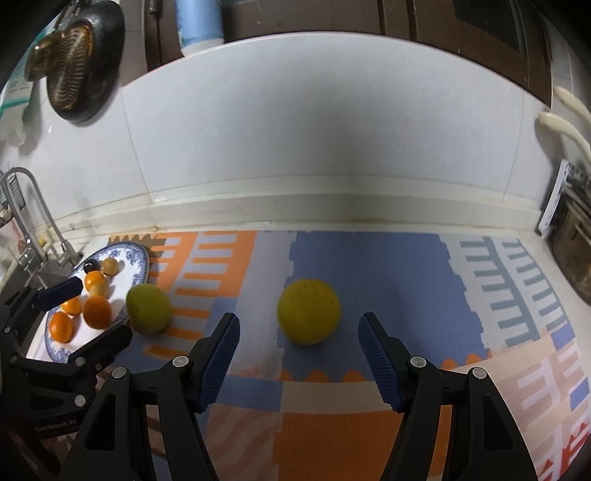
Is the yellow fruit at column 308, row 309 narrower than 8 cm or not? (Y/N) Y.
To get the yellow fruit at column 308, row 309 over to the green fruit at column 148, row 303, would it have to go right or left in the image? Left.
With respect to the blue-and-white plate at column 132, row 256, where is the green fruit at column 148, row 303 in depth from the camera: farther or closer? Closer.
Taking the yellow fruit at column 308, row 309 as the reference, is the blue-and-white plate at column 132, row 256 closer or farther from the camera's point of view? Farther.
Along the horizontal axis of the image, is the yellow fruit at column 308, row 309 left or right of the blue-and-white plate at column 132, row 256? Right.
